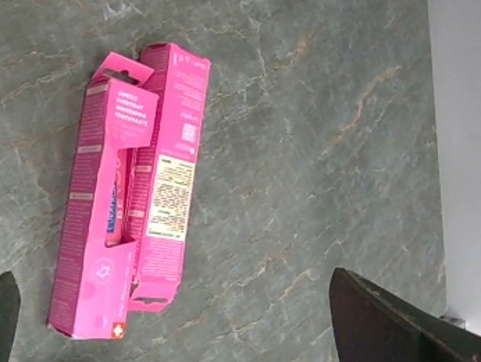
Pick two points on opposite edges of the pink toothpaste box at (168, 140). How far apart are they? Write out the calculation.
Physical size ~ 18.0 cm
Edges: (154, 310), (176, 45)
Size in pixels = sqrt((176 - 154)**2 + (310 - 45)**2) = 266 px
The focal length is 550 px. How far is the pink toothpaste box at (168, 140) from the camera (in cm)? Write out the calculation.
Depth = focal length * physical size / size in pixels = 550 * 18.0 / 266 = 37.2 cm
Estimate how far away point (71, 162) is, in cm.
35.2
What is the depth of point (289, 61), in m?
0.493
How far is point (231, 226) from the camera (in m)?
0.454
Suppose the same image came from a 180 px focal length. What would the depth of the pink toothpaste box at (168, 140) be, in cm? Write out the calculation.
Depth = focal length * physical size / size in pixels = 180 * 18.0 / 266 = 12.2 cm
